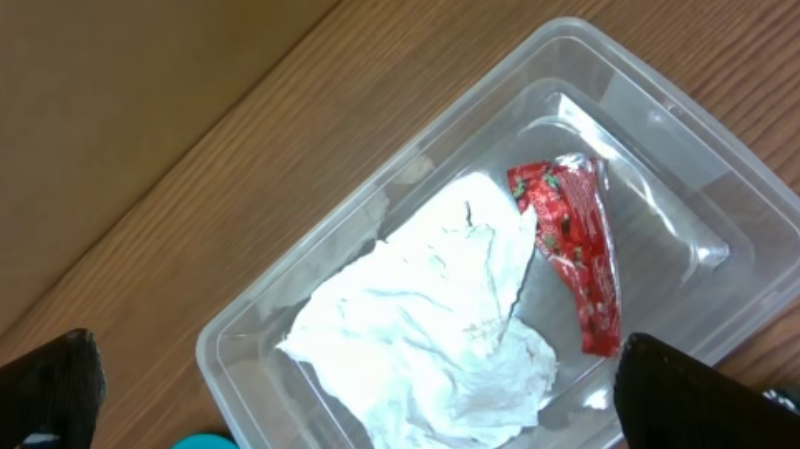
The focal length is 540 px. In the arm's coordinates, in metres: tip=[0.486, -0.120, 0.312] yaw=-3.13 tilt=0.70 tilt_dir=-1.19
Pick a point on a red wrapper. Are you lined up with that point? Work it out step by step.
Red wrapper: at (562, 184)
Spot straight below the gripper: (484, 303)
Offset right in the picture ≈ 0.056 m
Offset up in the picture ≈ 0.079 m
Picture right, in the arm's axes = (cos(yaw), sin(yaw)) = (cos(-3.13), sin(-3.13)) = (-1.000, -0.012)
Picture up, in the arm's axes = (-sin(yaw), cos(yaw)) = (0.012, -1.000)
Move = offset right * picture right + offset up * picture up = 0.056 * (-1.000, -0.012) + 0.079 * (0.012, -1.000) = (-0.055, -0.080) m
New position = tip + move = (0.486, -0.120) + (-0.055, -0.080) = (0.431, -0.200) m
Distance to move = sqrt((-0.055)^2 + (-0.080)^2) = 0.097 m
Lined up (within 0.02 m)? 0.097 >= 0.02, so no
